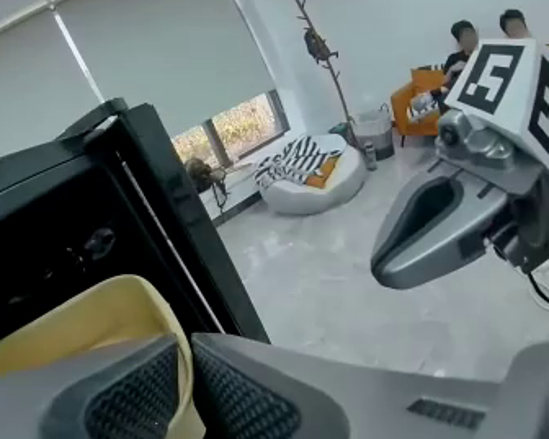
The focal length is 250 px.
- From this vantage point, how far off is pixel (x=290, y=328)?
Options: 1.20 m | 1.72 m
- 1.20 m
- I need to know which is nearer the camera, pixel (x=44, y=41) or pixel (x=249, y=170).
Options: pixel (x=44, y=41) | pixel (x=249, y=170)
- pixel (x=44, y=41)
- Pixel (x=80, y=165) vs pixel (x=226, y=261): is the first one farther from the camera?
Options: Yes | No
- No
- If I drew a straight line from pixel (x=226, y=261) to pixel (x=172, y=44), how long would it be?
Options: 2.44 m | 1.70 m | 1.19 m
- 2.44 m
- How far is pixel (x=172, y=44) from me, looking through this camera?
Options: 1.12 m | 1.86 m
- 1.86 m
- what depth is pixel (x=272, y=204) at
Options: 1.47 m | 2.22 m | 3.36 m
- 2.22 m
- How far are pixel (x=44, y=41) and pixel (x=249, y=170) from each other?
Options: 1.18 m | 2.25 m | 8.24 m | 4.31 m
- 2.25 m
